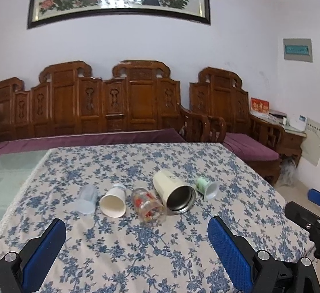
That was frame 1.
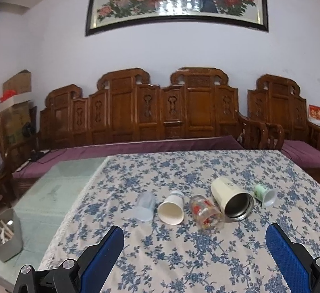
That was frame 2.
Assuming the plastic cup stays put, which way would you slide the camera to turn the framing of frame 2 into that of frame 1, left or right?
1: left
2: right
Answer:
2: right
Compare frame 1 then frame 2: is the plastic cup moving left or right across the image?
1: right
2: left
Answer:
1: right
